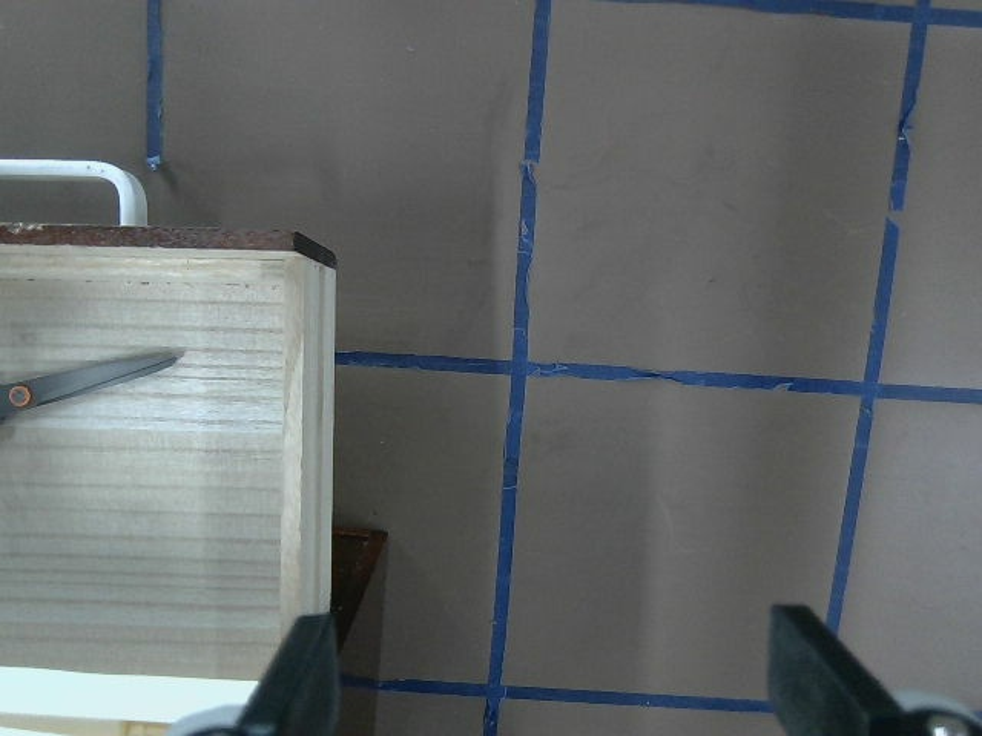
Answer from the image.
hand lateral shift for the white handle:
left by 0.223 m
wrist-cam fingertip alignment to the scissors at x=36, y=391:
left by 0.252 m / up by 0.022 m
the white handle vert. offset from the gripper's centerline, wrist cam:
up by 0.131 m
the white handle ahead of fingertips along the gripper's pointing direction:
0.185 m
